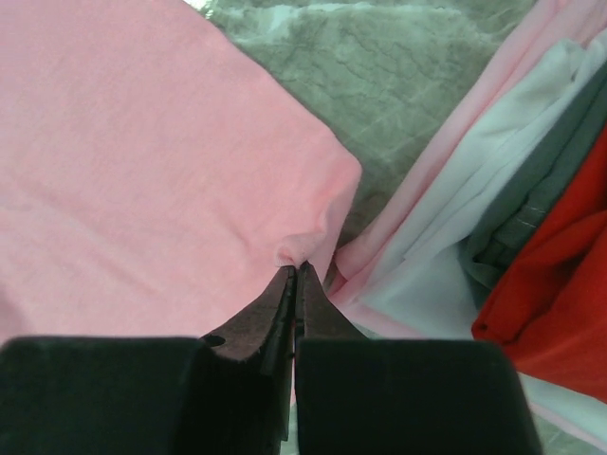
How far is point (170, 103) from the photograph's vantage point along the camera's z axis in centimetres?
16.3

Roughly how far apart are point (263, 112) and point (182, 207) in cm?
6.0

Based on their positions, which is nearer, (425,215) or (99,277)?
(425,215)

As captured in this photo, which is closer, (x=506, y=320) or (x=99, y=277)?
(x=506, y=320)

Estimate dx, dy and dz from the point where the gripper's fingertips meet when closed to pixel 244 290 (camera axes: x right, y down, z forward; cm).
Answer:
(-3.0, 1.6, 4.9)

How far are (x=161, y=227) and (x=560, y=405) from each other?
0.234 m

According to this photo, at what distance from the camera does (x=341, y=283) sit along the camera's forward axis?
0.193 m

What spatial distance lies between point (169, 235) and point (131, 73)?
0.247 ft

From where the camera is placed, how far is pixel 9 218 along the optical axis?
173 mm

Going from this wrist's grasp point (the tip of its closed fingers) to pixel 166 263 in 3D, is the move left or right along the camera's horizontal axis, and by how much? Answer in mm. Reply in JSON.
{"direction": "left", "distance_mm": 69}

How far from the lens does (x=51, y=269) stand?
18.5 centimetres

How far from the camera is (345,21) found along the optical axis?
159 millimetres

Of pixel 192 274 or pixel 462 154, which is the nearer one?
pixel 462 154

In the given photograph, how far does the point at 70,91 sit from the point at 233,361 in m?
0.166

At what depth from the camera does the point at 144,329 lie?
7.92 inches

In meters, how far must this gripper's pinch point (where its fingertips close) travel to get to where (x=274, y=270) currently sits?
0.049

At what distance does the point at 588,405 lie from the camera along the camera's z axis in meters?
0.204

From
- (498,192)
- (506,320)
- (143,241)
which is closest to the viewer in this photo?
(506,320)

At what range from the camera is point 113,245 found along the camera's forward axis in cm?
18.3

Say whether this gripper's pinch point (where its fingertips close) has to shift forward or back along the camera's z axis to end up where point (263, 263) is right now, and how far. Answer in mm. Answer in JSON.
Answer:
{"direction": "forward", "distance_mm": 45}

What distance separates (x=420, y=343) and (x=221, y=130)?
155mm

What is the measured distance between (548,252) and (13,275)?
9.41 inches

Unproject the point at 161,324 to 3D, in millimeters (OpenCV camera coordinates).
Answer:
(-81, 54, 200)

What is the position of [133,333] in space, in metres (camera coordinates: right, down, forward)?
(-0.097, 0.059, 0.202)

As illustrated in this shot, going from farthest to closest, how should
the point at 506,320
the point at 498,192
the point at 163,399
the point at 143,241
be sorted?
the point at 143,241, the point at 498,192, the point at 506,320, the point at 163,399

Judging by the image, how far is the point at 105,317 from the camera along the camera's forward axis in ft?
0.649

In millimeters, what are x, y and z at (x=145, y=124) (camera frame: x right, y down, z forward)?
(-74, -45, 166)
